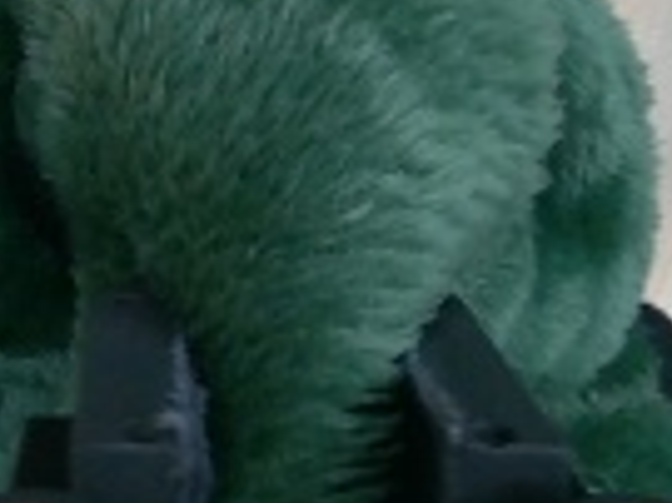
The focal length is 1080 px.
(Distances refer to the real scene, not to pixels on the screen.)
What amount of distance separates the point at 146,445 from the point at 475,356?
0.089 ft

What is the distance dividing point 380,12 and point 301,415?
3.2 centimetres

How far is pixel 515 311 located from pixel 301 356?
34 mm

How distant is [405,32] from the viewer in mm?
88

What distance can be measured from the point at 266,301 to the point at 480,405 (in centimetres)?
1.8

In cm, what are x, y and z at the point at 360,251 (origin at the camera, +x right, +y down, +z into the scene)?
(0.2, 0.0, 8.5)

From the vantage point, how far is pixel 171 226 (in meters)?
0.087

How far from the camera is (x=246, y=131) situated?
0.085 m

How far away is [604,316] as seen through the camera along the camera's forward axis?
0.119m

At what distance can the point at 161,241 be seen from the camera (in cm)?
8.8

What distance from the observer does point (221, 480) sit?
0.085m

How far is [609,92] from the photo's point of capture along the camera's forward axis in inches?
4.54

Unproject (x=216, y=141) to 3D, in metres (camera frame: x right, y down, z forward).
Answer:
(-0.010, -0.009, 0.086)

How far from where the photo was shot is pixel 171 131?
0.087 m

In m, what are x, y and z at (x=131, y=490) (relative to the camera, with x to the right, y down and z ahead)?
(-0.014, 0.017, 0.073)

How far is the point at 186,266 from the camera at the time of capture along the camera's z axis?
8.7cm
